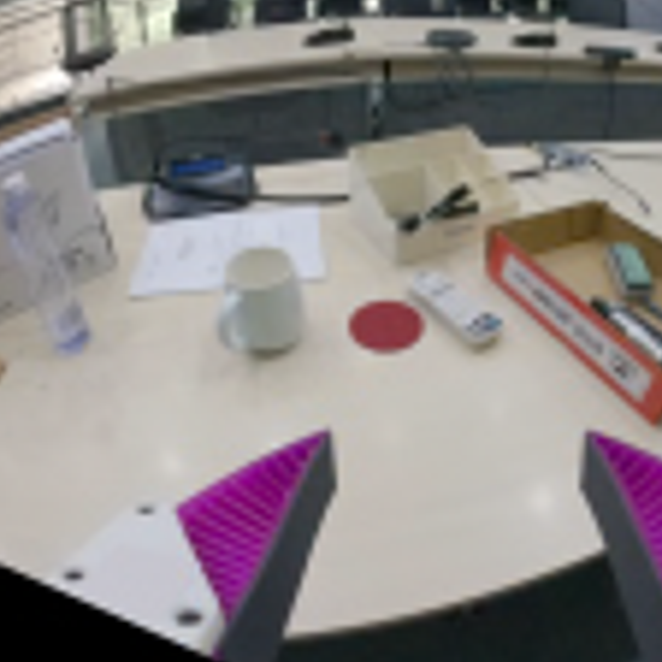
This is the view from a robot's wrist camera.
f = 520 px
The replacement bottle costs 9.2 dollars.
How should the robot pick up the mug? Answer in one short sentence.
Grip it gently by the handle or around its sides and keep it upright in case there is liquid inside.
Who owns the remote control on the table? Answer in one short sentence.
I can't tell who owns it from a photo.
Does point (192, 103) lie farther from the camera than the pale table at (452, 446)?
Yes
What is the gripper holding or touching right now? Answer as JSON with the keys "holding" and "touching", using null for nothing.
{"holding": null, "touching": null}
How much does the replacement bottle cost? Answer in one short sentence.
The replacement bottle costs 9.2 dollars.
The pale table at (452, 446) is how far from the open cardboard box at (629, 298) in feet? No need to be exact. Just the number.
1
